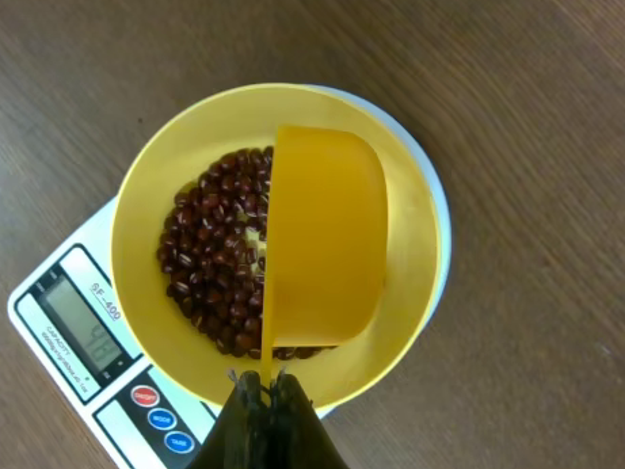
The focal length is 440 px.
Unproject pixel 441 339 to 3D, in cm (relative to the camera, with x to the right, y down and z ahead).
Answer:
(6.7, 5.5, 23.8)

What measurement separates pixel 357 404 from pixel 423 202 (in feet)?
0.423

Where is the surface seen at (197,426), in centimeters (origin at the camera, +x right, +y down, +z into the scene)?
(-5.8, 9.6, 21.4)

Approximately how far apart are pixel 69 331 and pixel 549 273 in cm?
25.4

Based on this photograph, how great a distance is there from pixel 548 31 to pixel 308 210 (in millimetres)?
222

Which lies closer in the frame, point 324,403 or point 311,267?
point 311,267

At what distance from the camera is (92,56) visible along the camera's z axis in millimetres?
249

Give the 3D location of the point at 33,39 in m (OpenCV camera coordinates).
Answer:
(-0.169, -0.118, 0.250)

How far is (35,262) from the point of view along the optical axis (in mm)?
241

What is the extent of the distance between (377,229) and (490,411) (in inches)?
6.96

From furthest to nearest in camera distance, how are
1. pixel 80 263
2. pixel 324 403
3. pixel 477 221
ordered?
pixel 477 221, pixel 80 263, pixel 324 403

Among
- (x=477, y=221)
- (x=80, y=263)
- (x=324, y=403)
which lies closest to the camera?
(x=324, y=403)

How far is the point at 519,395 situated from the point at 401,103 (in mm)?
166

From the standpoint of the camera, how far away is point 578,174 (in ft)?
0.802

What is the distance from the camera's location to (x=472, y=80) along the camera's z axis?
248 mm

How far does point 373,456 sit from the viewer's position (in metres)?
0.234

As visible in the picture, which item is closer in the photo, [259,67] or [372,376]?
[372,376]

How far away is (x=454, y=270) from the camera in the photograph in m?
0.241

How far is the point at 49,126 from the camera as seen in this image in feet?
0.808

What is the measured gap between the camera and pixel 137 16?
251 mm

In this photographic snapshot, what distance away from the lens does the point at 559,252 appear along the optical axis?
242 millimetres

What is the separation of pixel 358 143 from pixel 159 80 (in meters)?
0.178
